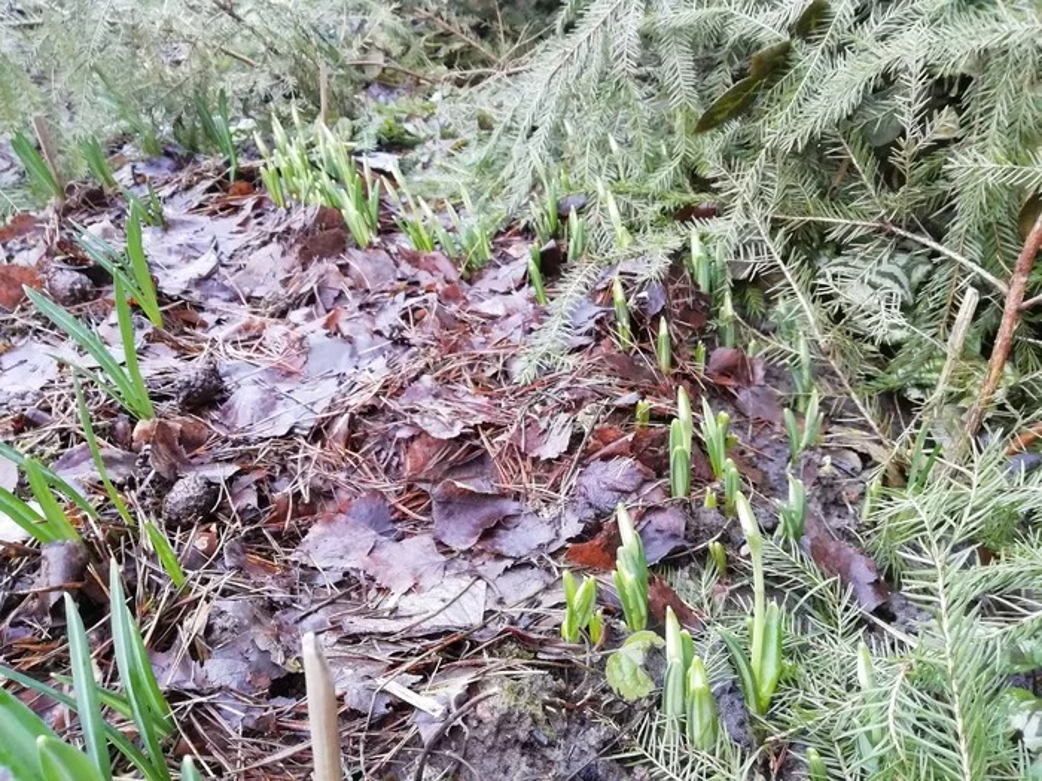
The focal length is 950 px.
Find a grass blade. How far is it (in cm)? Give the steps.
Location: (87, 690)
Edges: (67, 594), (104, 778)
Apparent size = sqrt((104 - 67)^2 + (778 - 594)^2) = 188 px
Actual size ≈ 9.9 cm
Depth = focal length * actual size / apparent size = 950 * 9.9 / 188 = 50.0 cm
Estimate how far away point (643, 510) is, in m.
0.705
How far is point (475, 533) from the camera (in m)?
0.704
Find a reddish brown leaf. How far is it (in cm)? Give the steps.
Location: (846, 564)
Edges: (804, 525), (884, 601)
Apparent size = sqrt((884 - 804)^2 + (601 - 525)^2) = 110 px
Actual size ≈ 8.0 cm
Depth = focal length * actual size / apparent size = 950 * 8.0 / 110 = 69.1 cm
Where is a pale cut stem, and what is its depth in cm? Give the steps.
Location: (322, 711)
Edges: (311, 632), (331, 780)
Apparent size = sqrt((331 - 311)^2 + (780 - 632)^2) = 149 px
Actual size ≈ 6.3 cm
Depth = focal length * actual size / apparent size = 950 * 6.3 / 149 = 40.2 cm
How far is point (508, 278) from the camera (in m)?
1.015
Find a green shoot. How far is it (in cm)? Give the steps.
Location: (762, 627)
Edges: (743, 494), (761, 714)
Apparent size = sqrt((761 - 743)^2 + (714 - 494)^2) = 221 px
Actual size ≈ 13.3 cm
Depth = focal length * actual size / apparent size = 950 * 13.3 / 221 = 57.2 cm
